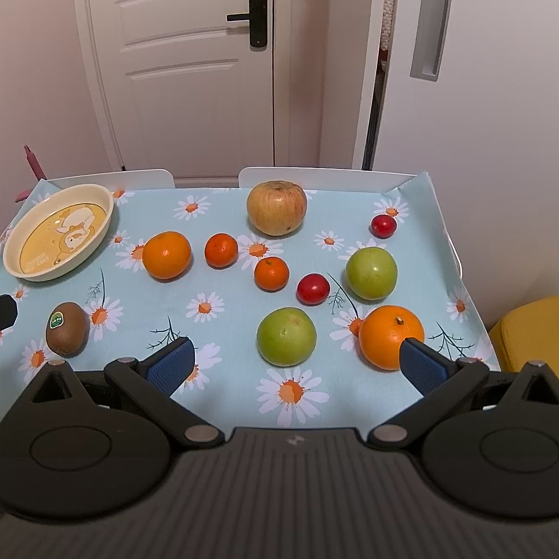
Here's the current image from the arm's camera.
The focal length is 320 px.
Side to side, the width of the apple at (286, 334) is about 5.2 centimeters.
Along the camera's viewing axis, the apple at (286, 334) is 26.6 centimeters out.
